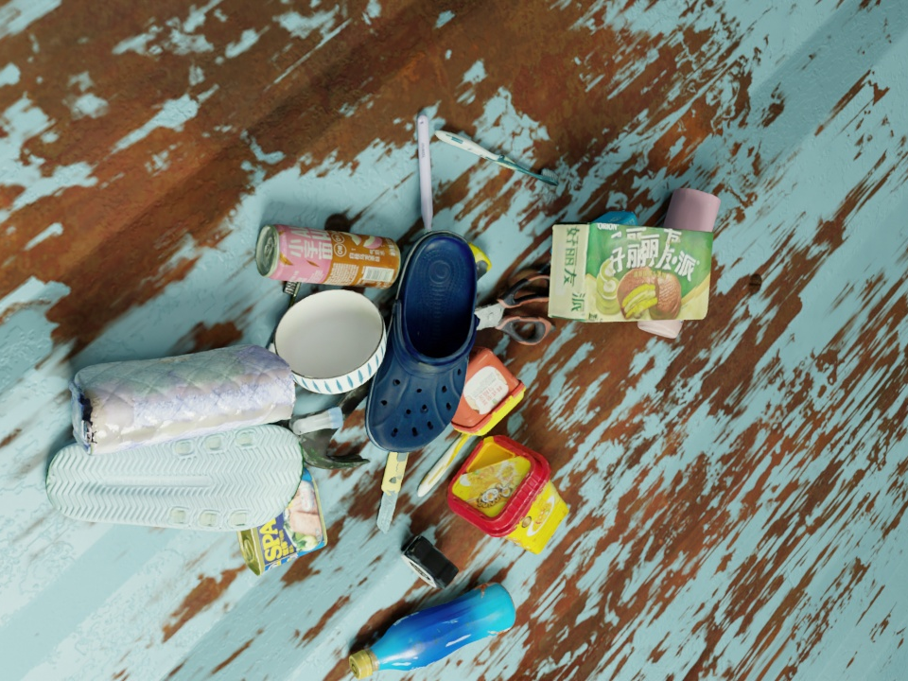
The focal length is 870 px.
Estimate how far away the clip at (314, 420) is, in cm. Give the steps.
Endpoints: (292, 431), (343, 414)
True size ≈ 5.8 cm
Size in pixels = √((343 − 292)² + (431 − 414)²) = 54 px
Depth = focal length × true size / size in pixels = 870 × 5.8 / 54 = 93.4 cm
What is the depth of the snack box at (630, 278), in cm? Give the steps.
Endpoints: (550, 270), (710, 279)
True size ≈ 19.6 cm
Size in pixels = √((710 − 550)² + (279 − 270)²) = 160 px
Depth = focal length × true size / size in pixels = 870 × 19.6 / 160 = 106.6 cm
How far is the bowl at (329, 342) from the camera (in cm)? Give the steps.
Endpoints: (271, 348), (386, 347)
True size ≈ 12.3 cm
Size in pixels = √((386 − 271)² + (348 − 347)²) = 115 px
Depth = focal length × true size / size in pixels = 870 × 12.3 / 115 = 93.1 cm
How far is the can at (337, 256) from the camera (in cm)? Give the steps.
Endpoints: (256, 249), (400, 266)
True size ≈ 15.5 cm
Size in pixels = √((400 − 256)² + (266 − 249)²) = 145 px
Depth = focal length × true size / size in pixels = 870 × 15.5 / 145 = 93.0 cm
